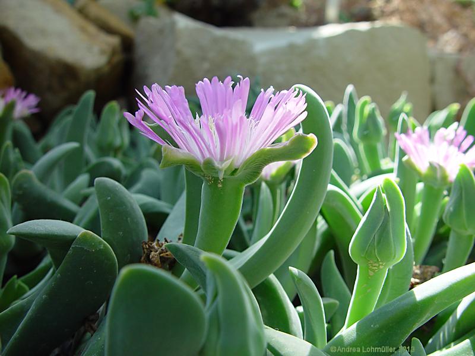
Euclidean the rock located at (x=290, y=59)–the green sepal located at (x=248, y=166) ... 48 centimetres.
depth at the rock located at (x=290, y=59) ... 64 centimetres.
estimated depth of the green sepal located at (x=248, y=166) ... 17 centimetres.
the small pink flower located at (x=220, y=119) observed depth ... 16 centimetres.
distance from camera to the thick succulent leaf located at (x=342, y=226) ... 22 centimetres.
point-to-point distance the thick succulent leaf located at (x=342, y=226)–the small pink flower located at (x=220, y=119) ... 8 centimetres.
point-to-point distance the flower stem located at (x=427, y=221)–the green flower bud located at (x=380, y=230) ... 6 centimetres.
farther object (the point at (x=335, y=204) | the point at (x=45, y=204)) ... The point at (x=45, y=204).
